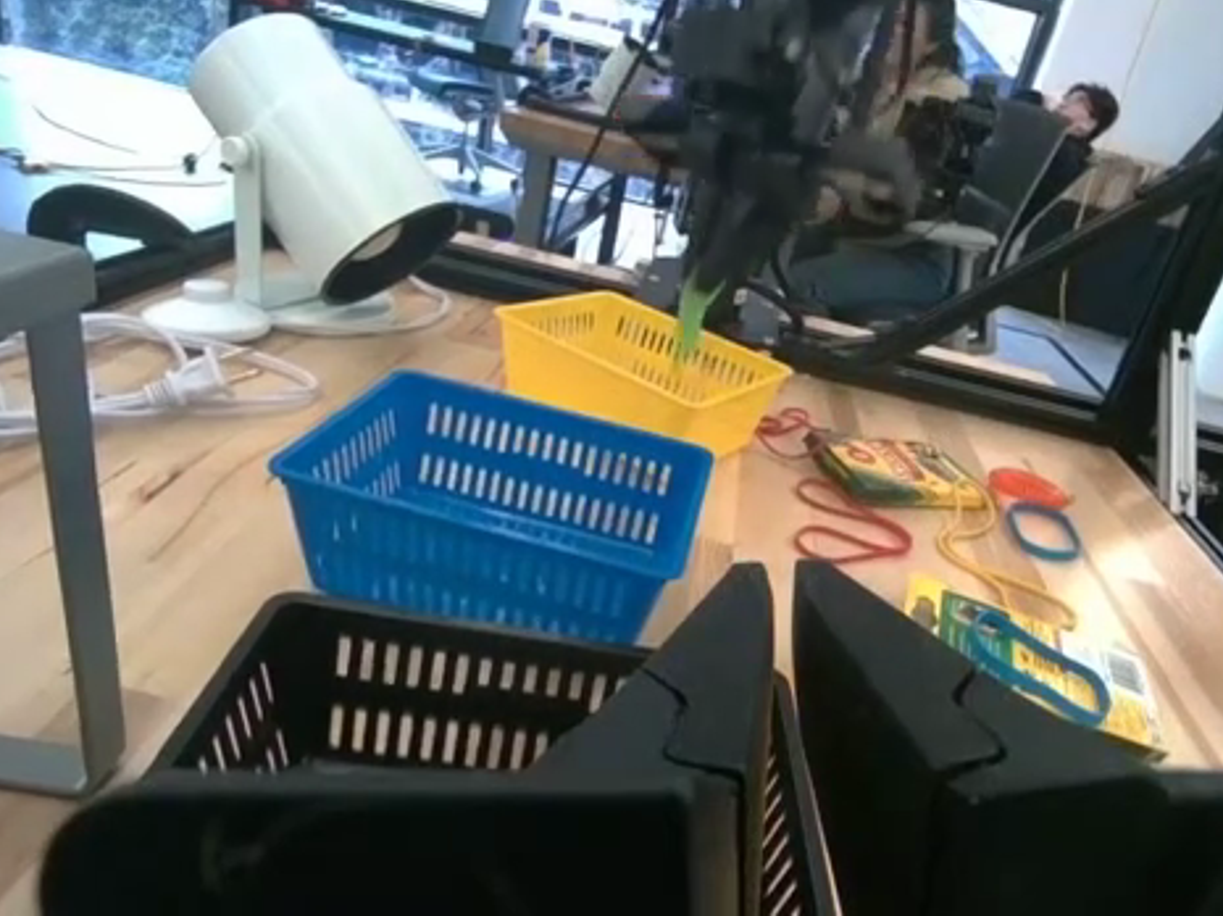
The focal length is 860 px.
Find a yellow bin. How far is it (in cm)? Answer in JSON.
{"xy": [700, 411], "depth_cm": 44.6}
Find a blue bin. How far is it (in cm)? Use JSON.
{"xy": [479, 493], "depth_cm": 40.7}
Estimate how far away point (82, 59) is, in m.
4.226
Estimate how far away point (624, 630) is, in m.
0.309
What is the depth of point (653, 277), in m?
0.753
